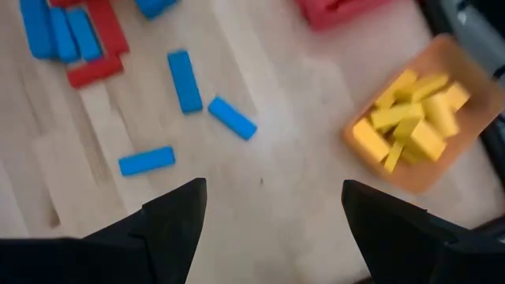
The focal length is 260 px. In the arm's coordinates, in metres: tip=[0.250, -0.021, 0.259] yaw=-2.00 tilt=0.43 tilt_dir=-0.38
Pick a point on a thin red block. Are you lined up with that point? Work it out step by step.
Thin red block: at (102, 15)
Spot straight below the gripper: (265, 168)
Gap right in the picture ≈ -0.246 m
Gap up in the picture ≈ 0.227 m
Picture right, in the arm's axes = (cos(yaw), sin(yaw)) = (cos(-2.00), sin(-2.00)) = (-0.416, -0.909)
Picture up, in the arm's axes = (-sin(yaw), cos(yaw)) = (0.909, -0.416)
Move = gap right * picture right + gap up * picture up = -0.246 * (-0.416, -0.909) + 0.227 * (0.909, -0.416) = (0.309, 0.129) m
New position = tip + move = (0.250, -0.021) + (0.309, 0.129) = (0.559, 0.108) m
Length of the move = sqrt(0.309^2 + 0.129^2) = 0.335 m
Lined up (within 0.02 m)? 0.335 >= 0.02, so no
